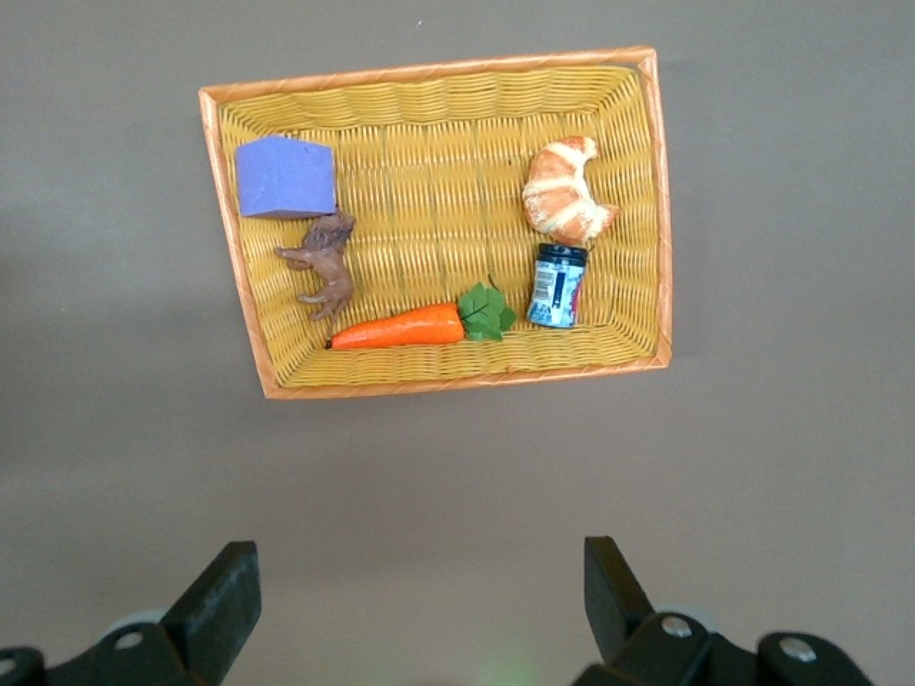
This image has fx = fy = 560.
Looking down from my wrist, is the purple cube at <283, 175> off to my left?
Yes
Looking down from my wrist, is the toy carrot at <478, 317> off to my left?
No
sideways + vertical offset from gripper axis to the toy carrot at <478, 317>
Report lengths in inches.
1.2 in right and 1.7 in up
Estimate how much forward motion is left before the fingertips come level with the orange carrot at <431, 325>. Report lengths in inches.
15.3 in
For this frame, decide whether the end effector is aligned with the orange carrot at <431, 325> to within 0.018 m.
No
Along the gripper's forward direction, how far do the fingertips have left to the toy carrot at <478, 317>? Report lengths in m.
0.384 m
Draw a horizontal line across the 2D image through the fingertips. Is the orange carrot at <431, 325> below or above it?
Above
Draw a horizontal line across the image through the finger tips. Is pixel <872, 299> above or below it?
Above
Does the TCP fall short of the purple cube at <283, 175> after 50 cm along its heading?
No
